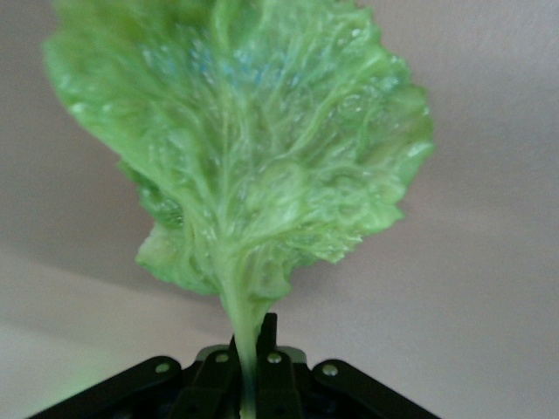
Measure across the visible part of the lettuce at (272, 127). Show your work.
Actual size ≈ 9.7 cm
Edge pixels: (148, 211), (386, 51)
Size in pixels = √((386 − 148)² + (211 − 51)²) = 287 px
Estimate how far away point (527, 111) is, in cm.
10.4
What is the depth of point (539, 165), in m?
0.113
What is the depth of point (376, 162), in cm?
10.5
